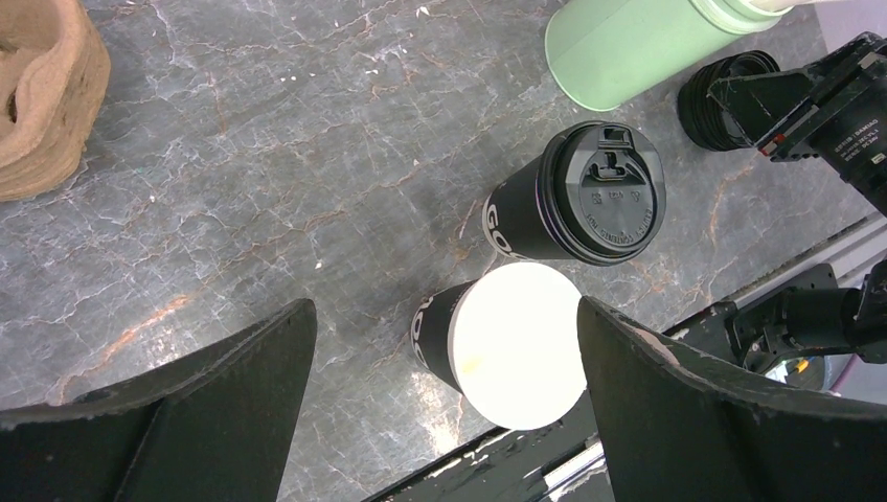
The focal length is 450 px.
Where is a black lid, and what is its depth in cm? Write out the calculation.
Location: (608, 172)
Edge pixels: (609, 123), (609, 258)
Size in pixels = 258 − 123 = 135 px
True size ≈ 8.0 cm
Distance from the camera = focal length × true size ÷ size in pixels = 450 × 8.0 ÷ 135 = 26.7 cm
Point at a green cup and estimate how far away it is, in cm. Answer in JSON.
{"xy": [620, 42], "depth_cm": 34.2}
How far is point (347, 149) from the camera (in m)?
0.326
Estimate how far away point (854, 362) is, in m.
0.541
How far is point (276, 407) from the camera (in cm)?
11.3
